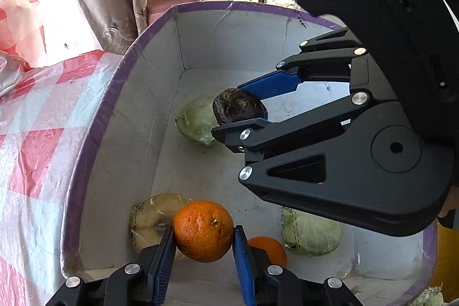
Input: What width must the gripper clear to close on the orange seen at <203, 225>? Report lengths in inches.
Output: ~1.3 inches
